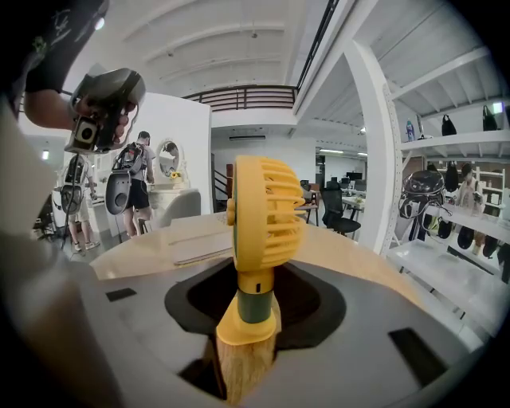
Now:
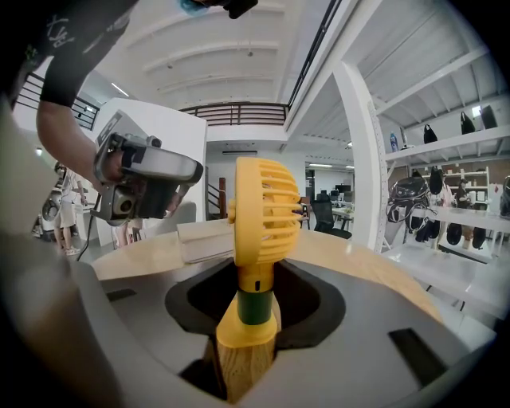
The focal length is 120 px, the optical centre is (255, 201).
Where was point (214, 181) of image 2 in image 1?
[221, 167]
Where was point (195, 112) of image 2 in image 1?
[199, 98]
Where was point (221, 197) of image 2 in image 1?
[229, 183]
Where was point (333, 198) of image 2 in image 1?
[343, 186]
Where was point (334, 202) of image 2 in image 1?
[344, 189]
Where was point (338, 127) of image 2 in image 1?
[350, 111]
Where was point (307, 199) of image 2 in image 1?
[317, 186]
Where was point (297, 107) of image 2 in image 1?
[306, 90]
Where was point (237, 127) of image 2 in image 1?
[243, 112]
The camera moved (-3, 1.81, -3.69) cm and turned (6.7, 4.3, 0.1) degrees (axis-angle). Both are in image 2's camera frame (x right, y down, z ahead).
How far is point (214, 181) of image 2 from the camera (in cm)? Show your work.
Same point in image 1: (221, 167)
Lens distortion: small
Without the rotation = (221, 167) rotated by (-6.7, -4.3, -0.1) degrees = (212, 181)
Parallax in x = 212 - 214 = -2 px, too small to triangulate
Estimated depth ≈ 429.5 cm
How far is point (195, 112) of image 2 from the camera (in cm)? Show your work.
Same point in image 1: (199, 98)
Lens distortion: too large to triangulate
Estimated depth ≈ 313.9 cm
